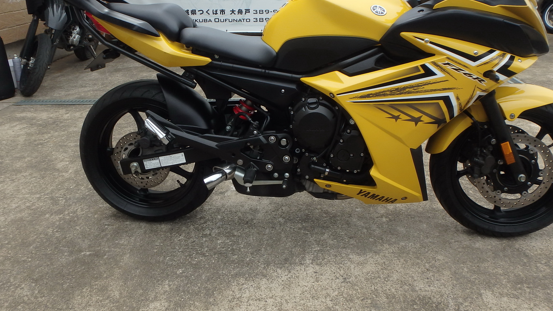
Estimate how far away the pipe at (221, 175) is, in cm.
158.2
